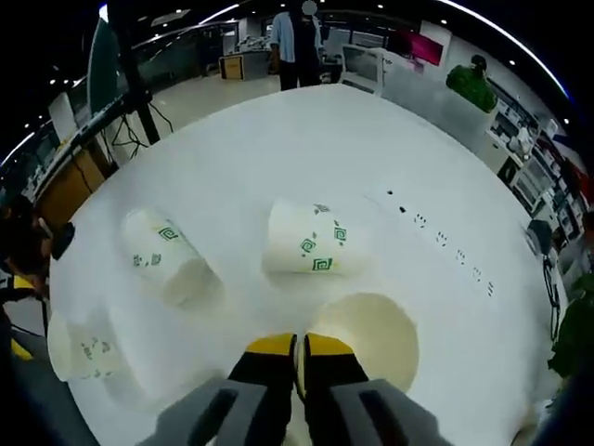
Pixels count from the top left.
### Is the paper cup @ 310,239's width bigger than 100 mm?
no

